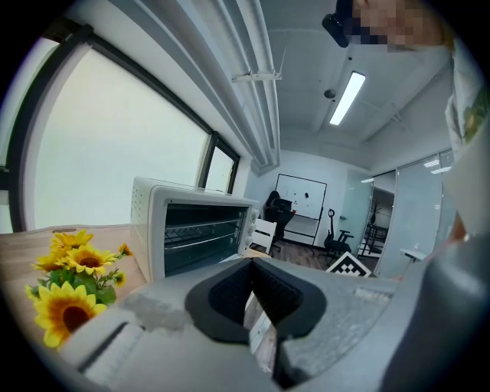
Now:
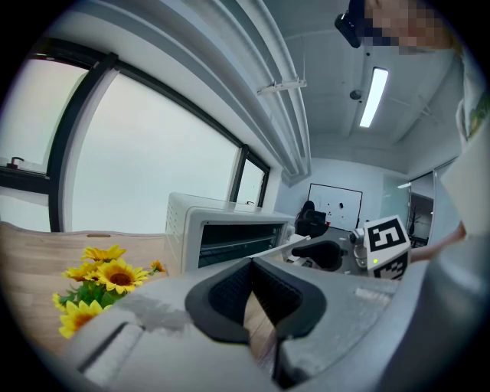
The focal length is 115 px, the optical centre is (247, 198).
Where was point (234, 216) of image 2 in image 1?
[198, 196]
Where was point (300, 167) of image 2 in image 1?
[269, 157]
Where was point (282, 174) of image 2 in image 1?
[252, 163]
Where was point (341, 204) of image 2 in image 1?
[306, 194]
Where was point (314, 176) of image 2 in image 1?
[282, 167]
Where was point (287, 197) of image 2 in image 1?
[256, 186]
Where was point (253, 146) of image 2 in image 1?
[223, 134]
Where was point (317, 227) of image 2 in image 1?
[283, 214]
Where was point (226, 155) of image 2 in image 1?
[194, 142]
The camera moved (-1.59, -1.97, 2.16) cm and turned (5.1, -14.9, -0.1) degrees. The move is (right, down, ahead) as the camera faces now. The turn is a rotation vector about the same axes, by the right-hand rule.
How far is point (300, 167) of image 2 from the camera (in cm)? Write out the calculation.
Same point in image 1: (269, 157)
Lens distortion: small
Corrected for the turn = (269, 157) rotated by (-5.1, 14.9, 0.1) degrees = (301, 165)
Shift in y = 165 - 167 = -2 px, too small to triangulate
Depth ~ 250.1 cm
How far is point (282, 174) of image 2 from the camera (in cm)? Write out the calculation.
Same point in image 1: (252, 163)
Lens distortion: small
Corrected for the turn = (252, 163) rotated by (-5.1, 14.9, 0.1) degrees = (283, 173)
Shift in x = 283 - 282 = 1 px, too small to triangulate
Depth ~ 236.2 cm
